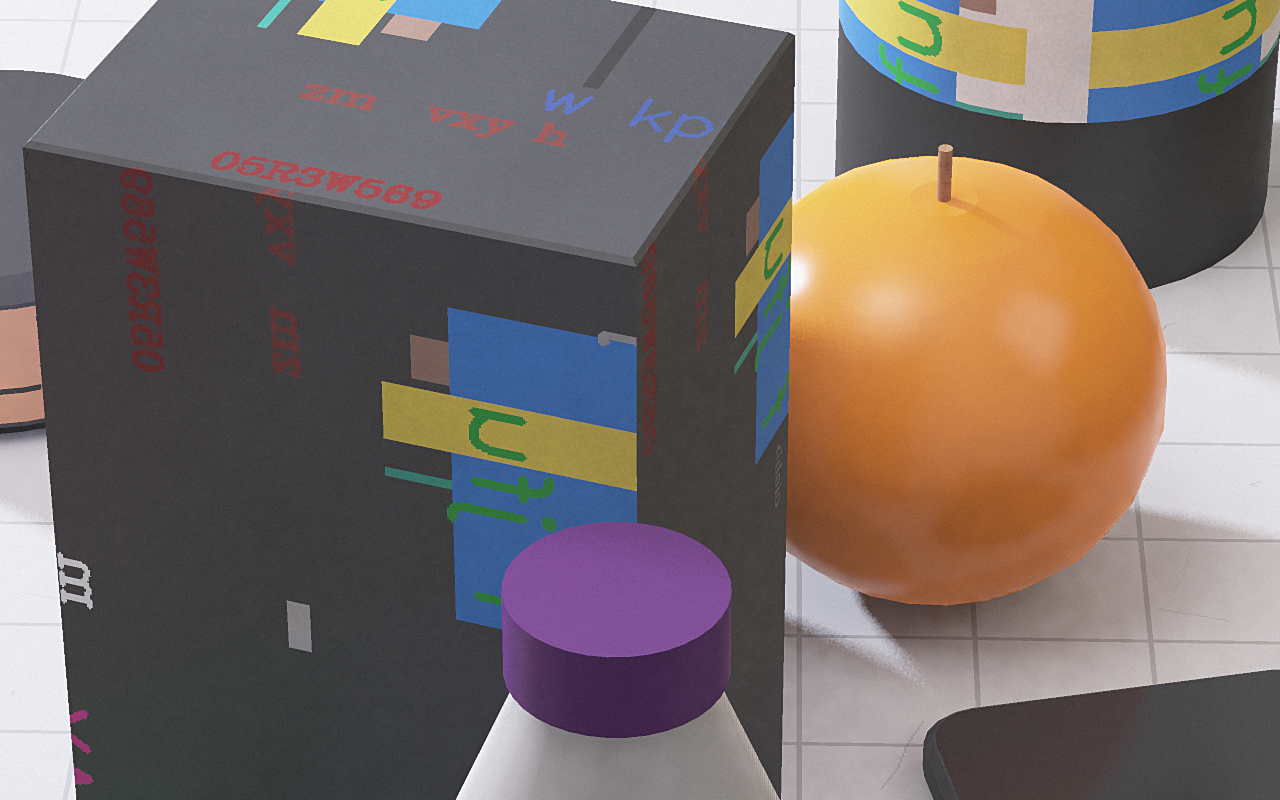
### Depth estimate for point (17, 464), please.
Around 91.9 cm.

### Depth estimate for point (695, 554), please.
Around 64.7 cm.

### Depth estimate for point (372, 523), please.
Around 69.9 cm.

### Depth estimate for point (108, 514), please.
Around 71.6 cm.

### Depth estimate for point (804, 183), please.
Around 100.3 cm.

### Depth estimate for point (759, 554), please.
Around 74.8 cm.

